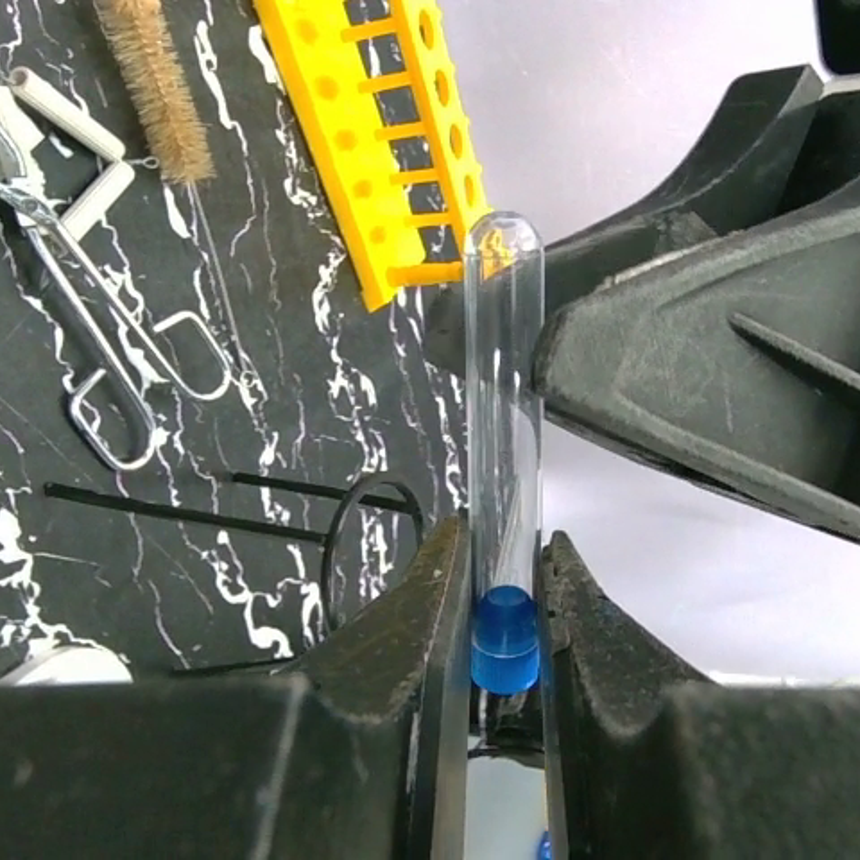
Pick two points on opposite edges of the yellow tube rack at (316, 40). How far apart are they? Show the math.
Actual size: about 9.8 cm
Opposite edges: (312, 156), (459, 102)
Size in pixels = sqrt((459 - 312)^2 + (156 - 102)^2) = 157 px
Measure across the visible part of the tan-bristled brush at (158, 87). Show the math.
Actual size: about 2.5 cm
Opposite edges: (131, 97), (185, 78)
Size in pixels = sqrt((185 - 131)^2 + (97 - 78)^2) = 57 px
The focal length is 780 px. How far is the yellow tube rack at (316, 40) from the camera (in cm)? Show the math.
Depth = focal length * actual size / size in pixels = 780 * 9.8 / 157 = 48.7 cm
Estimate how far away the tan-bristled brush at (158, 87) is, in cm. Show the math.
Depth = focal length * actual size / size in pixels = 780 * 2.5 / 57 = 34.2 cm
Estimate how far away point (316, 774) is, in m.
0.035
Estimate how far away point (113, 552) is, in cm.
34.8
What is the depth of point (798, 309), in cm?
12.9
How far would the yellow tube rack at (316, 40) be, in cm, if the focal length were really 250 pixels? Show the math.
Depth = focal length * actual size / size in pixels = 250 * 9.8 / 157 = 15.6 cm
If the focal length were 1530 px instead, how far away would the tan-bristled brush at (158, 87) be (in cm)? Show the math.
Depth = focal length * actual size / size in pixels = 1530 * 2.5 / 57 = 67.1 cm
